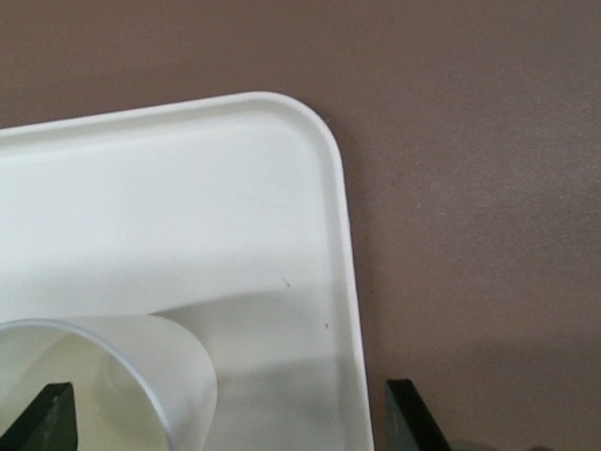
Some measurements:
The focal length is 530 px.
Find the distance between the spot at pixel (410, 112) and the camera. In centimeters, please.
Its depth is about 21.2 centimetres.
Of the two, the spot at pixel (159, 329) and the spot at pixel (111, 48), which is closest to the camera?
The spot at pixel (159, 329) sits closer.
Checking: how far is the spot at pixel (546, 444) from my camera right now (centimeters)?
20.6 centimetres, roughly.
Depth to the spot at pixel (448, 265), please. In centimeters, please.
Looks like 21.0 centimetres.
